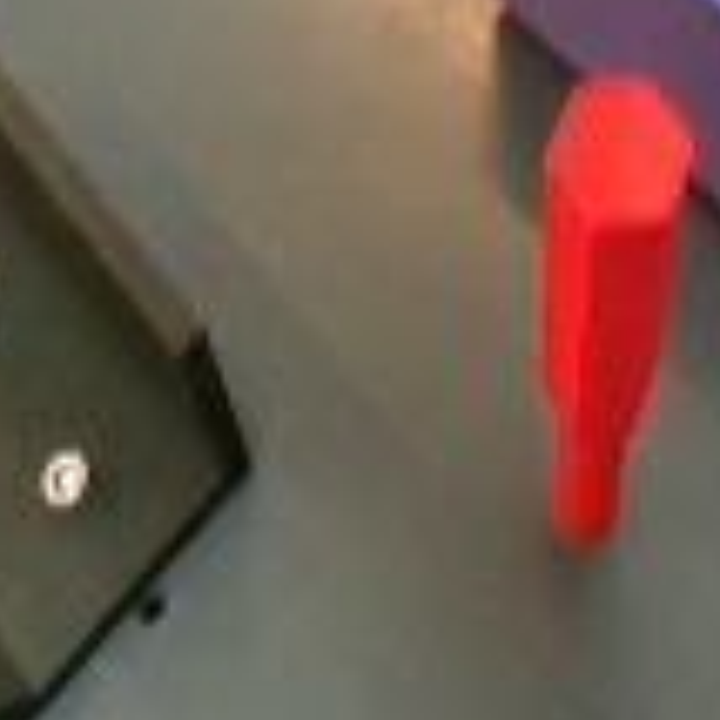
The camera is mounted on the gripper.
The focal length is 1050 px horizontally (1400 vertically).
camera to the point at [602, 346] distance pls
(A) 17 cm
(B) 11 cm
=> A
between the point at [548, 137] and the point at [43, 703] which is further from camera
(A) the point at [548, 137]
(B) the point at [43, 703]
=> A
Depth-wise, the point at [534, 326] or the point at [97, 238]: which comes first?
(A) the point at [97, 238]
(B) the point at [534, 326]
=> A
Less than 38 cm from the camera: is that where the point at [656, 272] is?
(A) Yes
(B) No
=> A
Kindly provide the distance between the point at [534, 326] and the point at [602, 346].
(A) 4 cm
(B) 1 cm
(C) 2 cm
(D) 9 cm
=> D
